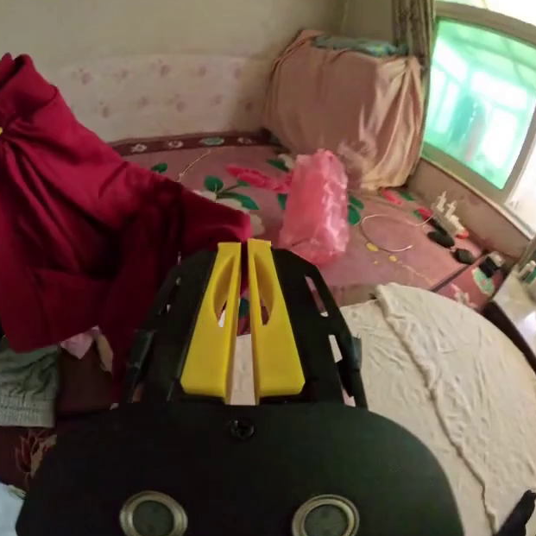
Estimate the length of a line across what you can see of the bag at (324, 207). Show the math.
Actual size: about 19.5 cm
Opposite edges: (286, 200), (347, 212)
Size in the image = sqrt((347 - 286)^2 + (212 - 200)^2) = 62 px
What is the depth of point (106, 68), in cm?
103.6
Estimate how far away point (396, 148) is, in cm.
114.1
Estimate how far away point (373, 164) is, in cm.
116.7
